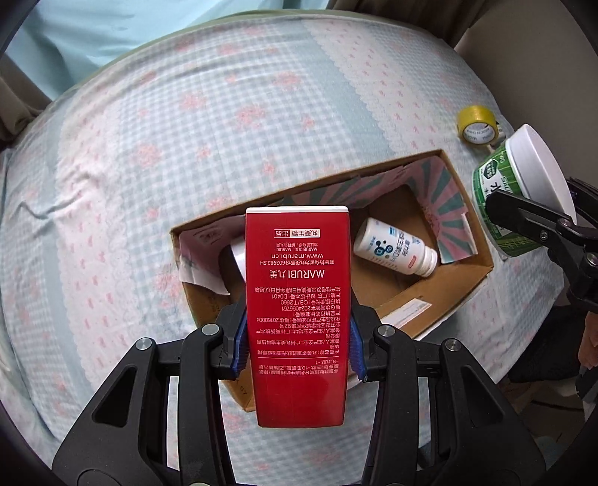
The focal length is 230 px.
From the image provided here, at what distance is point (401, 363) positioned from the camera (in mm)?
59

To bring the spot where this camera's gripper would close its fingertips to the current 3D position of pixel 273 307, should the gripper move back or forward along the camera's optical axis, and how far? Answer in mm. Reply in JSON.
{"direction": "back", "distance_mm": 46}

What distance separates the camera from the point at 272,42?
14.07 inches

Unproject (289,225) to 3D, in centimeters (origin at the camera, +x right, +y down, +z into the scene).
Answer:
(-0.3, -0.2, 8.9)

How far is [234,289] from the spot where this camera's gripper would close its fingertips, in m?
0.149

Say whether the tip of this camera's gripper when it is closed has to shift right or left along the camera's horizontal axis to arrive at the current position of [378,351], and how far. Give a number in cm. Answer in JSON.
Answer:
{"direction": "right", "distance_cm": 2.9}

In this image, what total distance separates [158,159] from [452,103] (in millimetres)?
623

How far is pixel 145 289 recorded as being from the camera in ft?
0.789

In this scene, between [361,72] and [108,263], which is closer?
[108,263]

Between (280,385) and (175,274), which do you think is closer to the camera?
(280,385)

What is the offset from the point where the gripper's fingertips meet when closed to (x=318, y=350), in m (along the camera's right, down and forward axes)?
(0.008, 0.013, -0.048)

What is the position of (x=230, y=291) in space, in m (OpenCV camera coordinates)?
(-0.079, 0.071, 0.254)

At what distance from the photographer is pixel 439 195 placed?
0.849ft

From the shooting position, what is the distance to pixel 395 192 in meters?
0.316

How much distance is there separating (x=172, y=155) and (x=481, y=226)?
0.417 m

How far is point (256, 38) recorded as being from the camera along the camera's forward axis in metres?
0.354

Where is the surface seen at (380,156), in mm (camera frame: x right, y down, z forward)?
(128, -115, 330)

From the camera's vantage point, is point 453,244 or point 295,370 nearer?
point 295,370

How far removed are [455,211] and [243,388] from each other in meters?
0.306

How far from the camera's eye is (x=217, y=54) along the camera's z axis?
0.332 meters

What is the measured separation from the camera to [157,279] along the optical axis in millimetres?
246

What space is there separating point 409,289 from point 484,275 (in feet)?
0.354

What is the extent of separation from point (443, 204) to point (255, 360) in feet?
0.935

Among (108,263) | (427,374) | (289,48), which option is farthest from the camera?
(289,48)

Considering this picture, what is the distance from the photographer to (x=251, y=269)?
0.286 feet

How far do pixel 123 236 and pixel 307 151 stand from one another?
28.7 centimetres

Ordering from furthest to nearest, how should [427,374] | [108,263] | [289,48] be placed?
[289,48], [108,263], [427,374]
